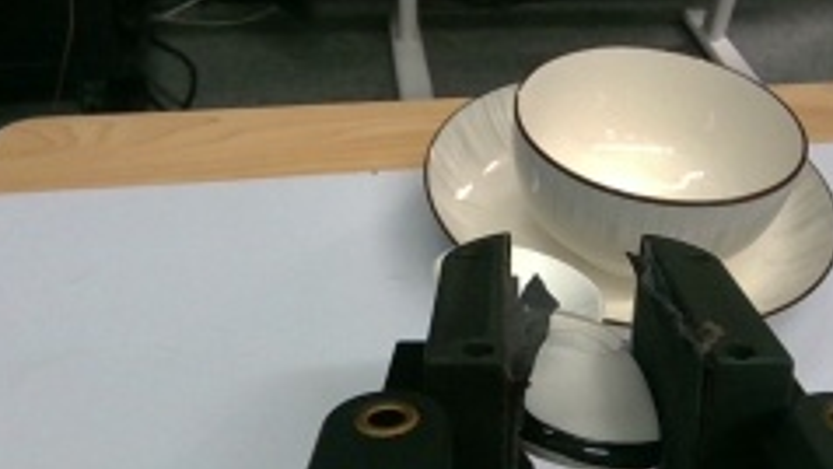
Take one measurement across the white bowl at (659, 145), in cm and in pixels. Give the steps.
Actual span ≈ 11.1 cm
Edge pixels: (516, 161), (803, 161)
Apparent span = 803 - 516 = 287 px
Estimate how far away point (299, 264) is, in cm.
32.4
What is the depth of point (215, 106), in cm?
153.9
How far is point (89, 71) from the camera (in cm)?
136.9
